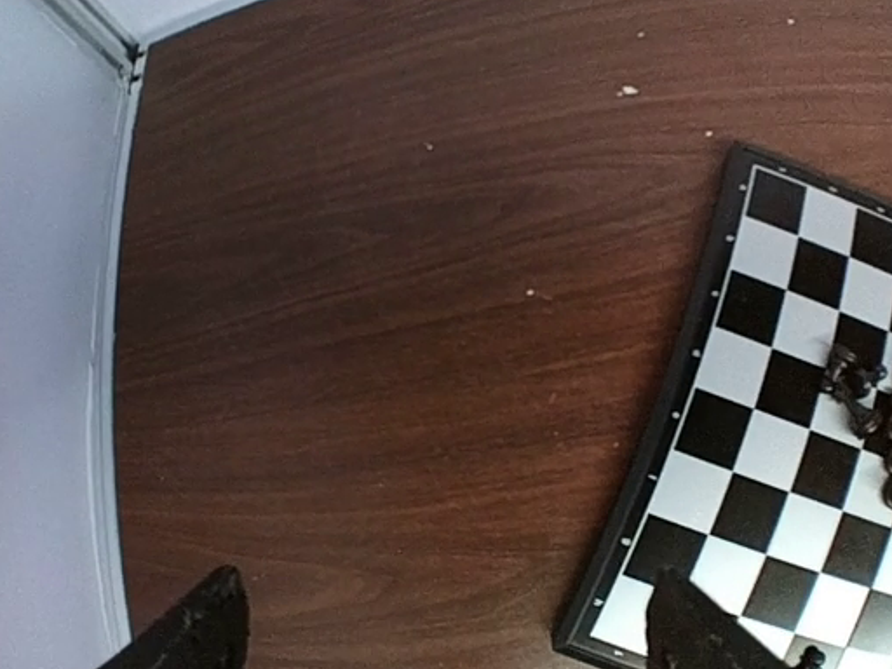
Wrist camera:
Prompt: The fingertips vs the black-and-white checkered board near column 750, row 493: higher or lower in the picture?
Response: Lower.

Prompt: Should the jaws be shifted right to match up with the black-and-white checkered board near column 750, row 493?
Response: Yes.

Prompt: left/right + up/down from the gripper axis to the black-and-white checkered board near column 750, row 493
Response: Right by 14.1 cm and down by 9.3 cm.

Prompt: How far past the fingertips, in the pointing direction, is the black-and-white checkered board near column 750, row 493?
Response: 11.9 cm.

